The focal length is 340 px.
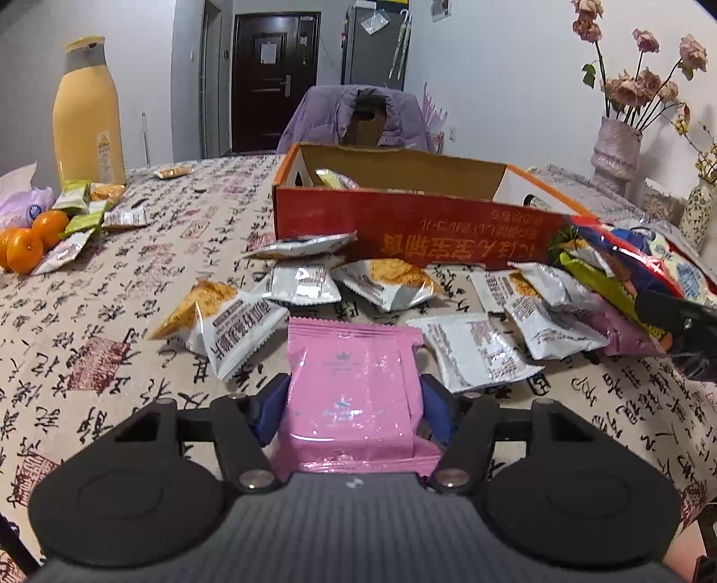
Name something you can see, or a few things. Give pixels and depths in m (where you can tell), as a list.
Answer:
- pink snack packet [354,354]: 0.163 m
- tall yellow bottle [87,117]

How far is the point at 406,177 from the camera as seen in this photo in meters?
0.469

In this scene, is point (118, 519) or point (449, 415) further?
point (449, 415)

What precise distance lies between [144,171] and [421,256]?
66.0 centimetres

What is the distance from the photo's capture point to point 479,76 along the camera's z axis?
1.442m

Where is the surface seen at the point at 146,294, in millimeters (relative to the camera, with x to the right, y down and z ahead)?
(-170, -3, 235)

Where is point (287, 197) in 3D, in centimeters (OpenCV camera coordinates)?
(-5.3, -7.8, 24.9)

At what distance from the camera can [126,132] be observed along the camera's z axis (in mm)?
2049

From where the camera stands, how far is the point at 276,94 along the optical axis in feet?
13.020

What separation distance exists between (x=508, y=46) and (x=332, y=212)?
5.277 feet

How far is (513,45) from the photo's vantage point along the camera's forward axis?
108.9 centimetres

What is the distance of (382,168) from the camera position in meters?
0.459

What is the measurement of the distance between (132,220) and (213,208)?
0.110 m

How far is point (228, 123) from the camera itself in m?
4.046

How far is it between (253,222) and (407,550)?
368 mm

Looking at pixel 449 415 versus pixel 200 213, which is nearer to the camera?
pixel 449 415

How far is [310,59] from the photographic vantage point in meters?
3.754

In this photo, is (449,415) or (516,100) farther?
(516,100)
